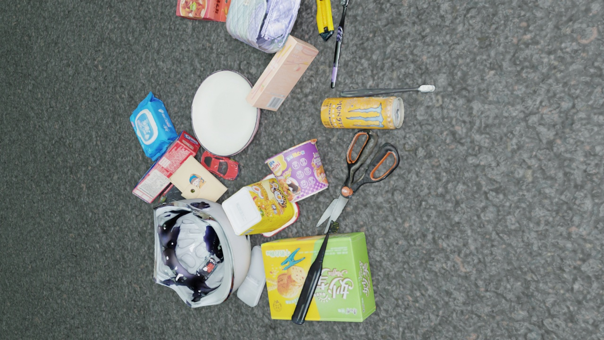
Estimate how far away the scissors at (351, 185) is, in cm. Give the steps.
Edge pixels: (376, 134), (324, 232)
Physical size parallel to the image plane ≈ 21.3 cm
Size in the image = √((376 − 324)² + (232 − 134)²) = 111 px
Focal length ≈ 430 px
Distance from the camera = focal length × physical size ÷ size in the image = 430 × 21.3 ÷ 111 = 82.5 cm
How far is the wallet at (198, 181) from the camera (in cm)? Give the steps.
Edge pixels: (179, 167), (216, 201)
Physical size parallel to the image plane ≈ 11.6 cm
Size in the image = √((216 − 179)² + (201 − 167)²) = 50 px
Distance from the camera = focal length × physical size ÷ size in the image = 430 × 11.6 ÷ 50 = 99.8 cm
